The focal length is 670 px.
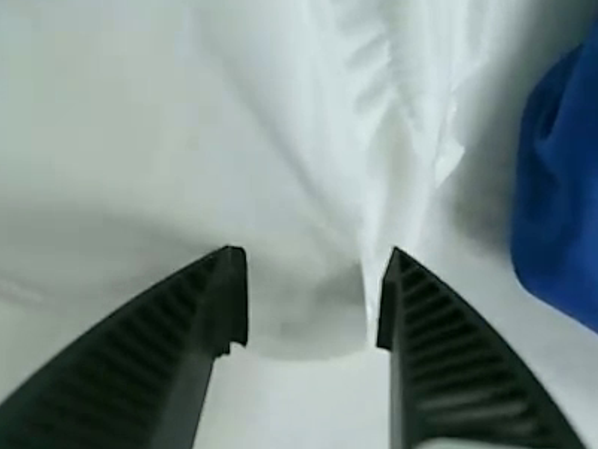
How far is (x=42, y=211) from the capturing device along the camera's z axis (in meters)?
0.146

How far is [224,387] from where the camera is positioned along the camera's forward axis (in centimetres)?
15.4

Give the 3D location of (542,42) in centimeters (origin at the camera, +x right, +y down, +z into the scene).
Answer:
(5.7, -4.2, 15.6)

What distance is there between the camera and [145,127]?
147 mm

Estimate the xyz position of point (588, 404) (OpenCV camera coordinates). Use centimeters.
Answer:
(6.8, 4.2, 16.4)

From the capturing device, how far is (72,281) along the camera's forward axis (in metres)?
0.148

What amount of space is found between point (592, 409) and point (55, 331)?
0.125 meters

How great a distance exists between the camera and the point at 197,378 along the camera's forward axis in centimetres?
11.3

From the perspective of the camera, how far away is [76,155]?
14.6cm

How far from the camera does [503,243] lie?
0.158 metres

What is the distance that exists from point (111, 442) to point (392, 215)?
88mm

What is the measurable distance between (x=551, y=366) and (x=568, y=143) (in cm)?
5.6

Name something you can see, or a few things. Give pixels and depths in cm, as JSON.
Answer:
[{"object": "white shirt", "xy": [93, 41], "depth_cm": 14.4}]

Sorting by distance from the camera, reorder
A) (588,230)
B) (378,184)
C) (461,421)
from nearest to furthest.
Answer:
(461,421), (588,230), (378,184)

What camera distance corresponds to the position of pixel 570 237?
0.441 ft

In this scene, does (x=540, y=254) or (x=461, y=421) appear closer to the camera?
(x=461, y=421)

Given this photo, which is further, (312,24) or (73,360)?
(312,24)

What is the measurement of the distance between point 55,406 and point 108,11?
89 millimetres
